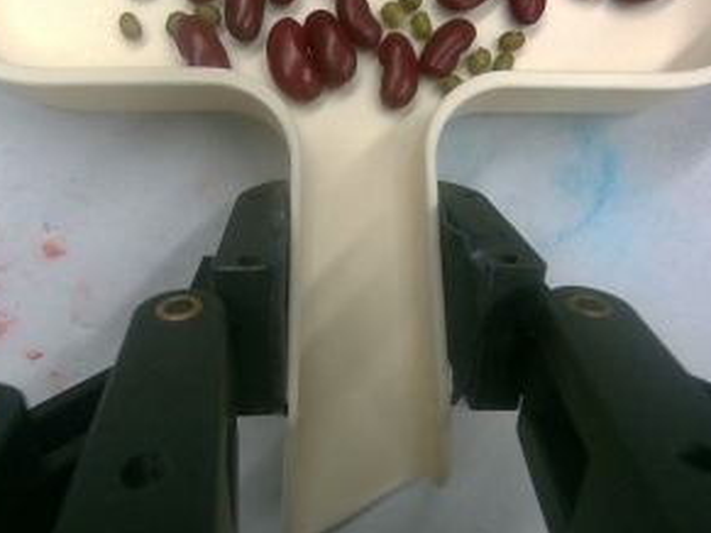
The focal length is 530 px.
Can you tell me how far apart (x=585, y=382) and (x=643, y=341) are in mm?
12

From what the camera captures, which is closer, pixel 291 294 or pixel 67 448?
pixel 67 448

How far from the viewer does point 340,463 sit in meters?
0.096

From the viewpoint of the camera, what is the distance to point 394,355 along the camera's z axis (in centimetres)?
9.9

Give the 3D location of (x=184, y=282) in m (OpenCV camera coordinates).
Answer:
(-0.035, 0.003, 0.107)

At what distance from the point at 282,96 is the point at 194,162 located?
2.3cm

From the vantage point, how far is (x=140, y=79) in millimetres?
86

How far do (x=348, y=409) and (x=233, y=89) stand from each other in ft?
0.197

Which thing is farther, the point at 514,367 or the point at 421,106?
the point at 421,106

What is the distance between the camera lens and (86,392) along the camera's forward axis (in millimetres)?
67

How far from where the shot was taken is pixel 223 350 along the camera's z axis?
6.4 centimetres

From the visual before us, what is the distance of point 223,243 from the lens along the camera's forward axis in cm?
8.0

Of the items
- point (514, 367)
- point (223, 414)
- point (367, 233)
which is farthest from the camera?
point (367, 233)

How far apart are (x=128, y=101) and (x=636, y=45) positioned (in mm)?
103

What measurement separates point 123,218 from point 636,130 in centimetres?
11.2

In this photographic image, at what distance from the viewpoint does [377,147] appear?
0.104 meters

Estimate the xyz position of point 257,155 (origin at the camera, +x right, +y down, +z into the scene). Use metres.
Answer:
(-0.020, -0.022, 0.105)

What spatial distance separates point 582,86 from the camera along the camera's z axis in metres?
0.094

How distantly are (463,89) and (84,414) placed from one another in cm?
7.8

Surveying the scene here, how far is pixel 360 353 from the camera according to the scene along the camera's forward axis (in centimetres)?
9.8

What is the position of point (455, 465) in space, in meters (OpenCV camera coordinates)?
(0.020, 0.040, 0.107)

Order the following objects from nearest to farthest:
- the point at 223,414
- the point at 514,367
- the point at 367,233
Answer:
the point at 223,414, the point at 514,367, the point at 367,233

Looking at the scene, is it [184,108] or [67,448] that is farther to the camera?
[184,108]
